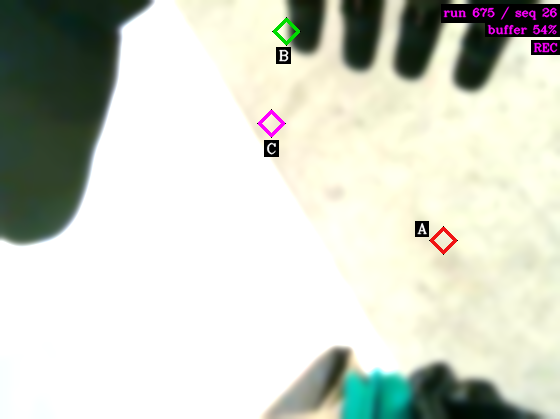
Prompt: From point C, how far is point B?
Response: The distance from point C to point B is 163 millimetres.

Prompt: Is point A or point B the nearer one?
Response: From the camera's viewpoint, the closer of point A and point B is point A.

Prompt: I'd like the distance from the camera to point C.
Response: From the viewpoint of this photo, point C is 709 millimetres away.

